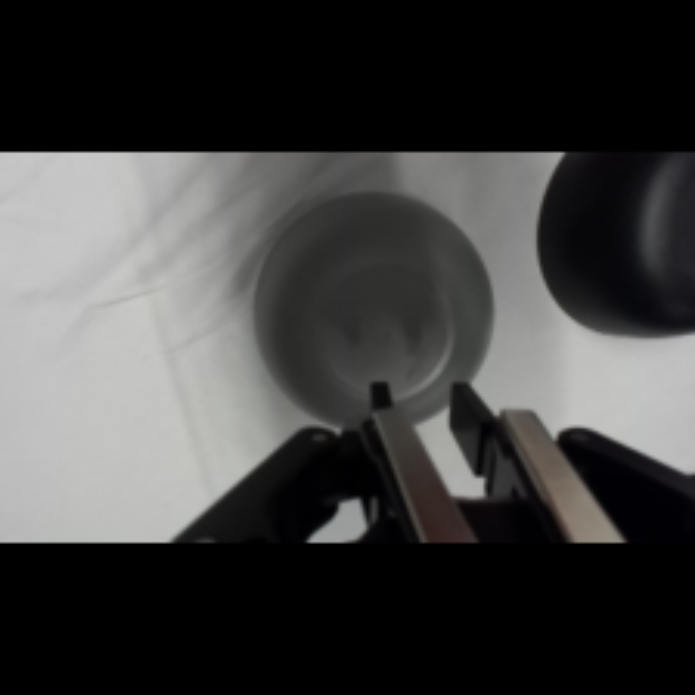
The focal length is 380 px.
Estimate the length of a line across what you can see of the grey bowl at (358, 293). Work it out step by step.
Actual span ≈ 15.7 cm
Opposite edges: (255, 313), (491, 303)
Span in the image = √((491 − 255)² + (313 − 303)²) = 236 px
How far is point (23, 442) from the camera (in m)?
0.288
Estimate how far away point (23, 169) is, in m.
0.243
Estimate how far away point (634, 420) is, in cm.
32.9
